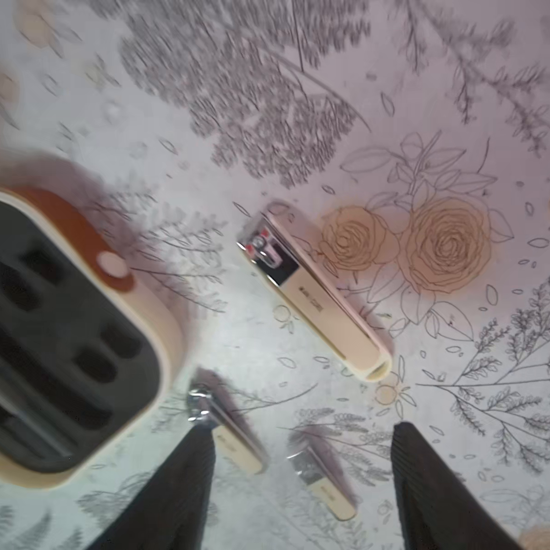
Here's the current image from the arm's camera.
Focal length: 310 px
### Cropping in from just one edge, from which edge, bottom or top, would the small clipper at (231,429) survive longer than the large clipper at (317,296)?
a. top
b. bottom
a. top

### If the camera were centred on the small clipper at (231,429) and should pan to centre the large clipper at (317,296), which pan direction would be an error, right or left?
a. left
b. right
a. left

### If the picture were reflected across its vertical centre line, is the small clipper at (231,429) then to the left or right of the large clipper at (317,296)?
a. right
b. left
a. right

